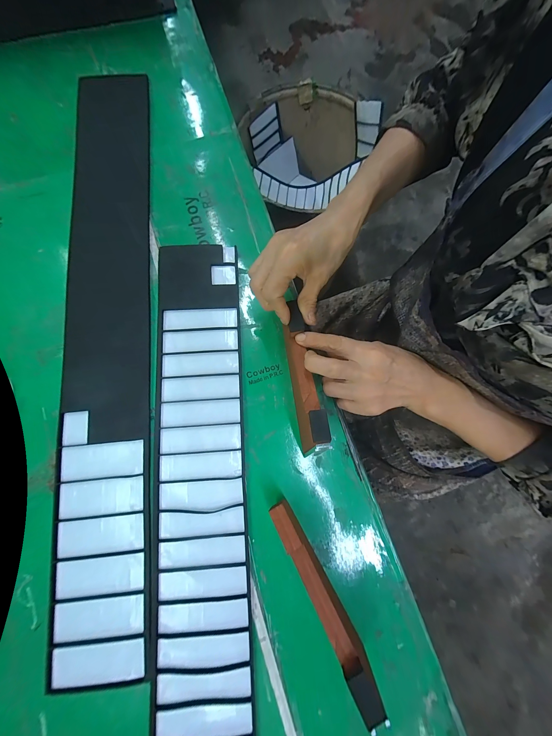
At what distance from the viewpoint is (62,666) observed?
0.231 metres

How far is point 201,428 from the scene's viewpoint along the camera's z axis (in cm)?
27.1

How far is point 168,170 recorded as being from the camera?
33.8 cm

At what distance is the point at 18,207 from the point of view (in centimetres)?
31.9

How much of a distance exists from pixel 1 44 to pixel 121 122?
0.242 meters

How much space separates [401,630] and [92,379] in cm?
42.4

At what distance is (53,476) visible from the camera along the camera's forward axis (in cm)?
25.8

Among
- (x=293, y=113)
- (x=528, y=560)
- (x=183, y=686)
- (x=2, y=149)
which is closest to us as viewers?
(x=183, y=686)

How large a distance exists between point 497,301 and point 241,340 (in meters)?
0.230

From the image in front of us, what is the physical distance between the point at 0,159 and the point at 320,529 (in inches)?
24.85

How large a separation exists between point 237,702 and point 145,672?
3.64 inches

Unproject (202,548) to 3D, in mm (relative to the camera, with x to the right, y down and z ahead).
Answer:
(-77, 187, 251)

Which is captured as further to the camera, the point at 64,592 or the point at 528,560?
the point at 528,560

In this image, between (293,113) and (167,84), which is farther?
(293,113)

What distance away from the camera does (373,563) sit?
0.258m

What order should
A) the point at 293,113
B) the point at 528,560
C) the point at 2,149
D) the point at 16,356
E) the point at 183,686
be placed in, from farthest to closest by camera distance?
the point at 528,560
the point at 293,113
the point at 2,149
the point at 16,356
the point at 183,686

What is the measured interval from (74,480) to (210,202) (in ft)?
1.227

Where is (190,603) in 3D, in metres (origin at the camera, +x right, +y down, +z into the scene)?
(-0.086, 0.234, 0.240)

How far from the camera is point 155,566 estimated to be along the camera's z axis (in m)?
0.247

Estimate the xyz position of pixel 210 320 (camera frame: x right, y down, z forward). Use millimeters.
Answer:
(-81, -58, 299)

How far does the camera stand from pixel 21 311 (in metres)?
0.298

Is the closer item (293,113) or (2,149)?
(2,149)

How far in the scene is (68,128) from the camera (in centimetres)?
33.7
